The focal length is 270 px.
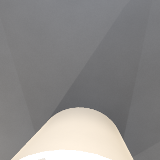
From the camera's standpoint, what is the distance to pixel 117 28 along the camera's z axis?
0.576ft

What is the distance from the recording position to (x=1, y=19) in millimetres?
180

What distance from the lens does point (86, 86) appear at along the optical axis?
0.19 metres

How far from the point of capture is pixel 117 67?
0.18 m

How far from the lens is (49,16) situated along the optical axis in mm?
177

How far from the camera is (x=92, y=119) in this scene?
168 millimetres

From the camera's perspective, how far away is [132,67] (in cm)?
18.2

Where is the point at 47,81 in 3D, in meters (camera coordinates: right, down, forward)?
(-0.022, 0.001, 0.190)

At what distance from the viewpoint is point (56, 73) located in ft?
0.62

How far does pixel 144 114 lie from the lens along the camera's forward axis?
19.2cm
